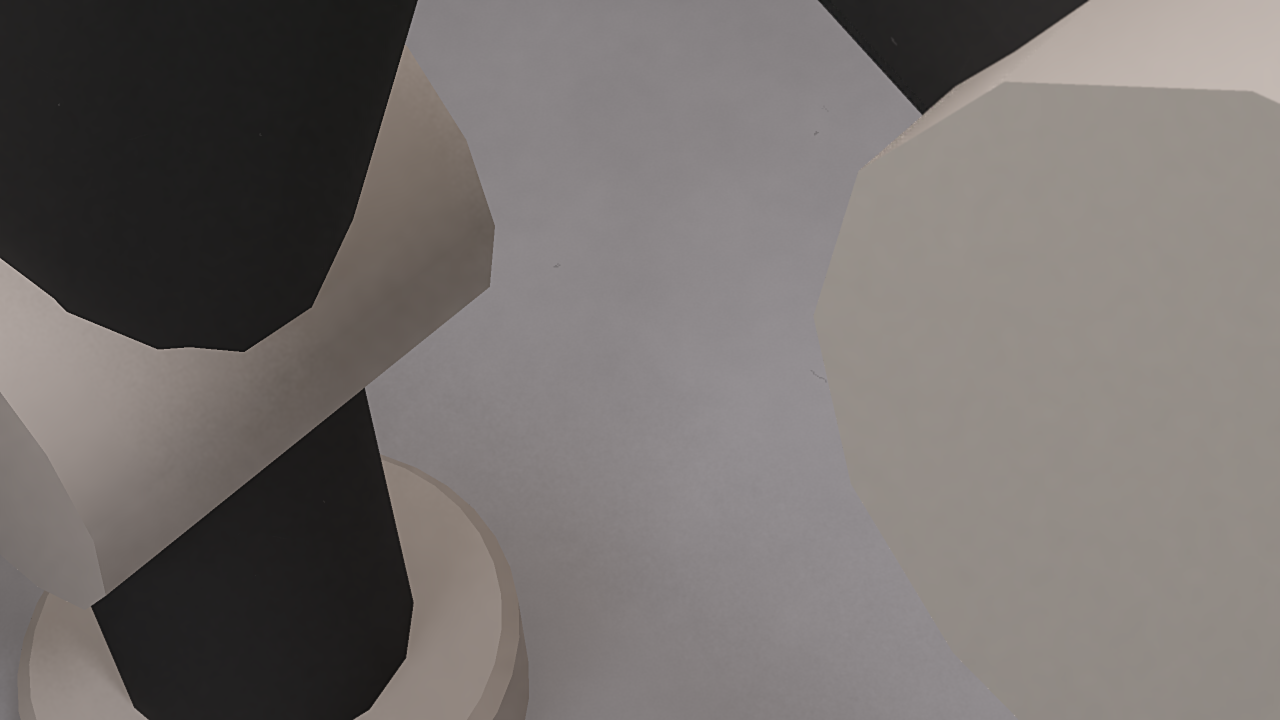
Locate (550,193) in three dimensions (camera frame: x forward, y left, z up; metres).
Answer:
(0.674, 0.029, 0.053)

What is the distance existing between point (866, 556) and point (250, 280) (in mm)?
254

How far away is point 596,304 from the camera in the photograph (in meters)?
0.64

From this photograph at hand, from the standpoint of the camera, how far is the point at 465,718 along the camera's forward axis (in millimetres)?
504

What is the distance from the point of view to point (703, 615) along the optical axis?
22.13 inches

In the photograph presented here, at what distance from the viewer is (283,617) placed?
0.46 meters

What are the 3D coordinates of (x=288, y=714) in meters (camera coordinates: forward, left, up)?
(0.489, 0.082, -0.082)

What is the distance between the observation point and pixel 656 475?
1.951ft

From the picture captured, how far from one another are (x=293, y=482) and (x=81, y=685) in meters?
0.12

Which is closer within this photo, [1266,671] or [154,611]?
[1266,671]

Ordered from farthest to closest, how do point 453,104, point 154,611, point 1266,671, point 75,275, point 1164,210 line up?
point 453,104, point 154,611, point 75,275, point 1266,671, point 1164,210

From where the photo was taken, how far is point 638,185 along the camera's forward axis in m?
0.67

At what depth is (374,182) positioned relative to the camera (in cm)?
40.3

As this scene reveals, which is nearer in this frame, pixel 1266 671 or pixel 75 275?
pixel 1266 671

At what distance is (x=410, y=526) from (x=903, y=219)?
1.248 feet

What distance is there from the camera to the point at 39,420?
14.39 inches

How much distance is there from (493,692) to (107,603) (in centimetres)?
9.7

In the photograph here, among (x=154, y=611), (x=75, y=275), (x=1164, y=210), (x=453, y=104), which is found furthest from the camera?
(x=453, y=104)

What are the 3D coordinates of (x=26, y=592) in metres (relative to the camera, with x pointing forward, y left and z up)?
(0.579, 0.169, -0.064)

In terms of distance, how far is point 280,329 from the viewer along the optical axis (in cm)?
39.5

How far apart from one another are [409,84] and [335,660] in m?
0.15

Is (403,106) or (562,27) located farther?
(562,27)
